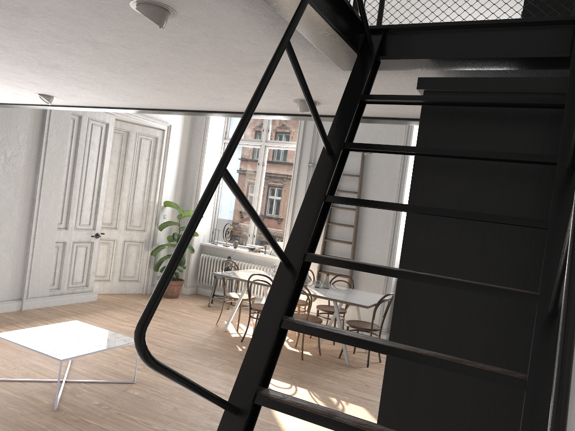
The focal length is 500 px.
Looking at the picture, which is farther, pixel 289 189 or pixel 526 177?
pixel 289 189

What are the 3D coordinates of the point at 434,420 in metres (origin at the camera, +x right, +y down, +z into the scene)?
(0.58, 0.80, 1.98)

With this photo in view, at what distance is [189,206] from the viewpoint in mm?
9027

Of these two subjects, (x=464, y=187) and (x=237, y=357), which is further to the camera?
(x=237, y=357)

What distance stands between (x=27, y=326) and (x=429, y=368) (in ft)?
17.4

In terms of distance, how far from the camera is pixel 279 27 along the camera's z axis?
1955mm

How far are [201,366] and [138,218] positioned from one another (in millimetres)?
3801

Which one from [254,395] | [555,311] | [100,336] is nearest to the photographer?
[555,311]

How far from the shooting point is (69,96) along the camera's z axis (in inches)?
167

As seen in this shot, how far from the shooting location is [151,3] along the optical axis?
6.13ft

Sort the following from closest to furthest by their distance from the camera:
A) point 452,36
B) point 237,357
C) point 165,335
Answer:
point 452,36, point 237,357, point 165,335

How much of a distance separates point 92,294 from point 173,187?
7.73 ft

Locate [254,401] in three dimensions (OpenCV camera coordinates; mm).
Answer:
(-102, 555, 1519)

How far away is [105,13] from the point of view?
206 centimetres

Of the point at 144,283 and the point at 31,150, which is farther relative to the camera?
the point at 144,283

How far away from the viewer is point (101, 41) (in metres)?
2.48

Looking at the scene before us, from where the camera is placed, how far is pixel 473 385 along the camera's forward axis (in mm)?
1919

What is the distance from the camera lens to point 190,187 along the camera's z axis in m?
9.04

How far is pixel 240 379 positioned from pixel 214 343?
15.6 ft

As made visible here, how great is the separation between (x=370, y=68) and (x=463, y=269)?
35.4 inches

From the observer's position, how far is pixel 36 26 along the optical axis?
237cm

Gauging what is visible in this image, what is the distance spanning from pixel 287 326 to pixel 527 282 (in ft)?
3.05

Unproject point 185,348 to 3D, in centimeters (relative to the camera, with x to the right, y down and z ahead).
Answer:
(-119, 149, 579)
